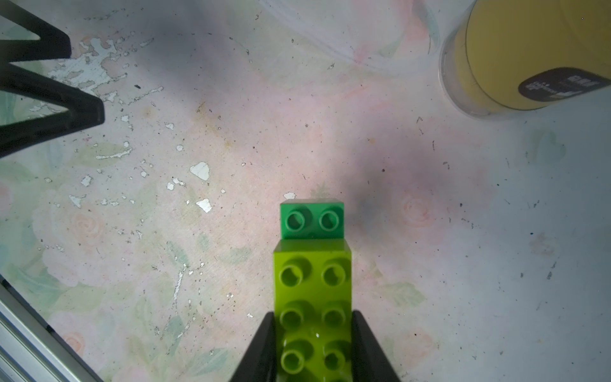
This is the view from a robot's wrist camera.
Depth estimate for the spot at pixel (x=381, y=92), please. Answer: Estimated at 23.7 centimetres.
i need the depth for the spot at pixel (x=114, y=342) Answer: It's about 25.0 centimetres away.
Checking: how far is the spot at pixel (x=381, y=92) from the spot at pixel (x=114, y=342)? Answer: About 40.7 centimetres apart.
What is the Euclidean distance between the spot at pixel (x=207, y=238) and the spot at pixel (x=136, y=235)? Answer: Just about 8.0 centimetres.
Tell me the distance from the camera to the spot at pixel (x=446, y=322). Answer: Roughly 25.4 centimetres.
How far into the scene is the spot at pixel (x=151, y=366), counting from the camera? Answer: That's 25.2 centimetres.
